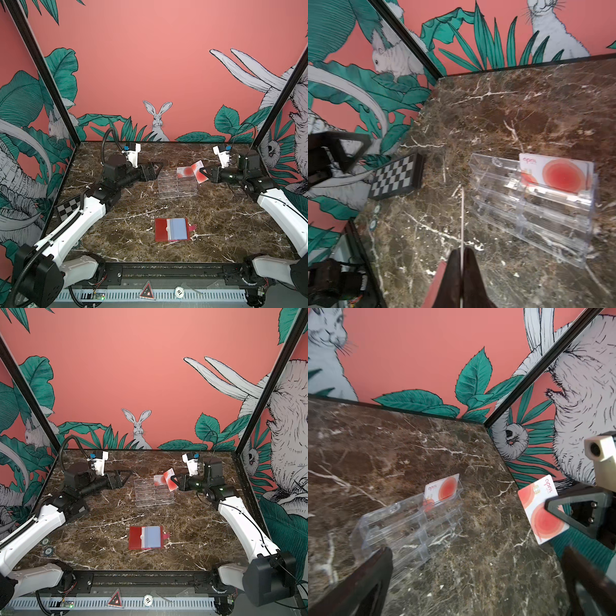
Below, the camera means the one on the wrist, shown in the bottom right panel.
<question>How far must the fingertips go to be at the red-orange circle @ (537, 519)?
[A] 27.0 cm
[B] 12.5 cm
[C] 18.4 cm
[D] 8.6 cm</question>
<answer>[C] 18.4 cm</answer>
